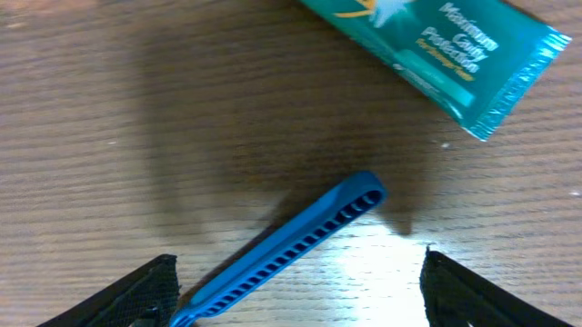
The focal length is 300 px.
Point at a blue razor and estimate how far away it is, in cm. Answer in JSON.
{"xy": [358, 193], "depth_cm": 9.2}
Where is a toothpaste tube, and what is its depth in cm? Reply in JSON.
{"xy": [469, 49], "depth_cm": 8.1}
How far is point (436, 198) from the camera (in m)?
0.103
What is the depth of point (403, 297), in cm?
11.5
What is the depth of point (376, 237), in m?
0.109
